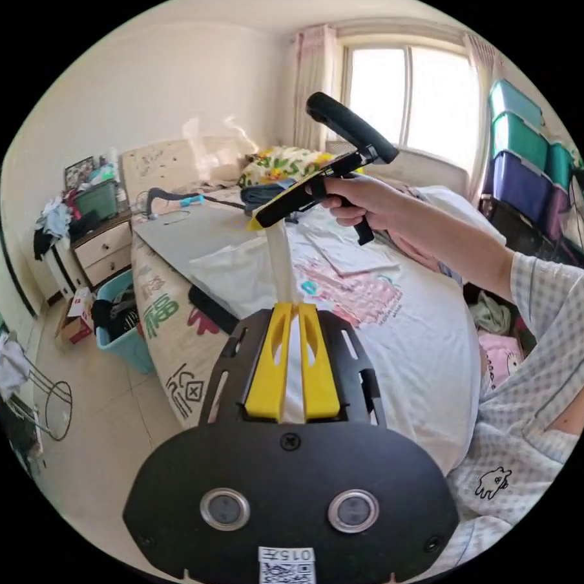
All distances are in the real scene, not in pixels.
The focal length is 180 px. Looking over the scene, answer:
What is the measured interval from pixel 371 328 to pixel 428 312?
0.585 feet

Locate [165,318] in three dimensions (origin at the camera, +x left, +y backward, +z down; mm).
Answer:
(281, -343, 56)

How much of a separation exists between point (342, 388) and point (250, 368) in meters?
0.041

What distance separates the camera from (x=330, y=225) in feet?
2.617

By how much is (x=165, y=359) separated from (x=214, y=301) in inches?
6.10

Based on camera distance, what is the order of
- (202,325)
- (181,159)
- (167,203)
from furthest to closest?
1. (181,159)
2. (167,203)
3. (202,325)

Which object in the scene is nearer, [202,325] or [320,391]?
[320,391]

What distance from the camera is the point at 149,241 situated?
26.18 inches

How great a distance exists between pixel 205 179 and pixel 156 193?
873 millimetres

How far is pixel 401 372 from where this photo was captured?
24.3 cm

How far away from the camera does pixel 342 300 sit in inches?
14.83

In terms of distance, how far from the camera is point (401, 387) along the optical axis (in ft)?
0.727

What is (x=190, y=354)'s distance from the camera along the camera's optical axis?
0.904 ft

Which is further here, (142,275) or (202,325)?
(142,275)

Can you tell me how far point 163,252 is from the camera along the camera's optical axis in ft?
1.857

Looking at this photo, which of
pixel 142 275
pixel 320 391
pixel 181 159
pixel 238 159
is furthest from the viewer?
pixel 238 159

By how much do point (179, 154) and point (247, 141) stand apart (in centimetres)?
100.6

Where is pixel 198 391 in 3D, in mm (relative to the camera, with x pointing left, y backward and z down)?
(143, -228, 150)

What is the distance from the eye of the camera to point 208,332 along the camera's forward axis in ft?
1.029

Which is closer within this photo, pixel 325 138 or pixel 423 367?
pixel 423 367

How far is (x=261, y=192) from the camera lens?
0.758 meters

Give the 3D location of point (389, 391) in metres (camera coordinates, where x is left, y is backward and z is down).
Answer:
(-0.144, -0.219, 0.146)

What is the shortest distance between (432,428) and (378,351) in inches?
6.17
